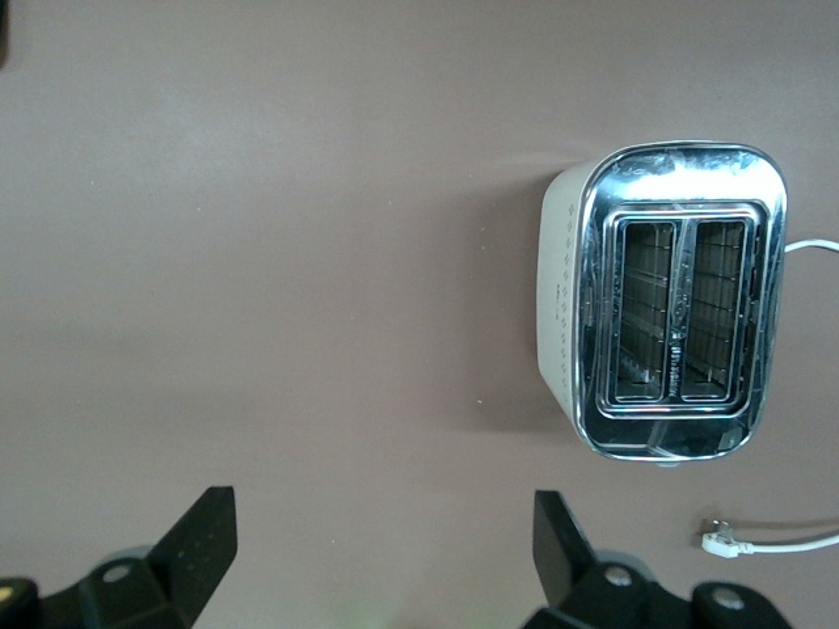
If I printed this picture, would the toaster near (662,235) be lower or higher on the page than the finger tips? higher
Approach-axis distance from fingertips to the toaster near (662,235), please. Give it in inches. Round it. 9in
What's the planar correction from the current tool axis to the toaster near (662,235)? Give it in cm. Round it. 20cm right, then 10cm up
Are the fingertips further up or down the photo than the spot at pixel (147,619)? up
